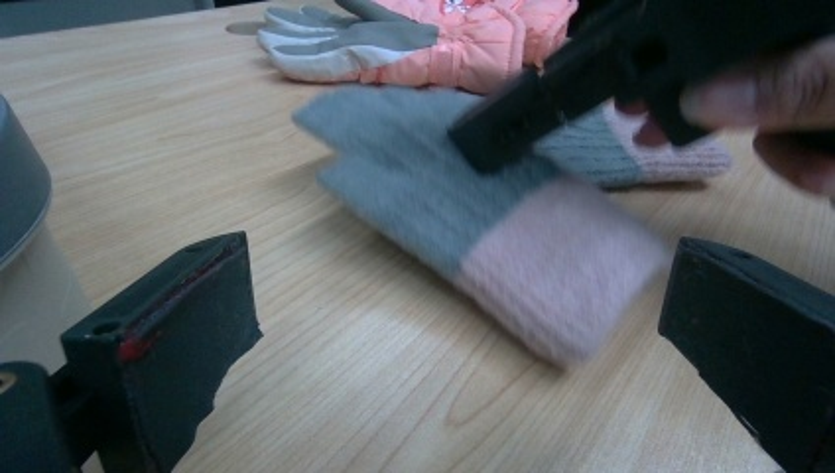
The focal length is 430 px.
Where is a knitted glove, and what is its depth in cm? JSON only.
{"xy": [520, 231], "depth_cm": 16.0}
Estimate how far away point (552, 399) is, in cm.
13.8
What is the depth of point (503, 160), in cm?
16.7
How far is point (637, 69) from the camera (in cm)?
11.5
